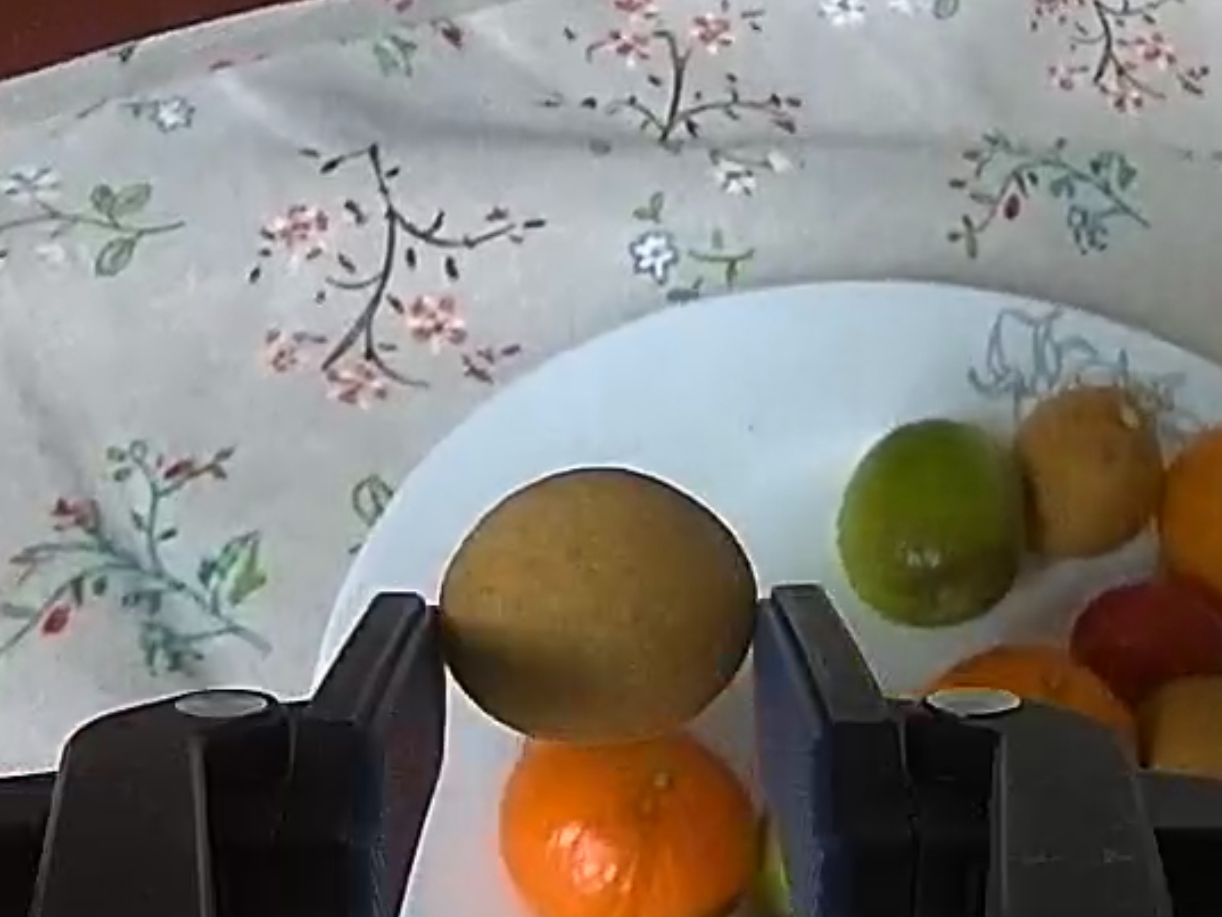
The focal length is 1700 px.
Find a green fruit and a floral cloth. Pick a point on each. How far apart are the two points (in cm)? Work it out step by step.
Green fruit: pixel (929, 524), depth ≈ 24.8 cm
Floral cloth: pixel (7, 412), depth ≈ 27.0 cm
Offset in the image plane ≈ 14.9 cm
Depth offset = 27.0 - 24.8 = 2.2 cm
Distance = √(offset in the image plane² + depth offset²) = √(14.9² + 2.2²) = 15.1 cm
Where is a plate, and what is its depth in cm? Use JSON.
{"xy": [752, 401], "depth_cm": 28.5}
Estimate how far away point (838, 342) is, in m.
0.296
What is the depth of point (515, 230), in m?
0.311
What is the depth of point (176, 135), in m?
0.311
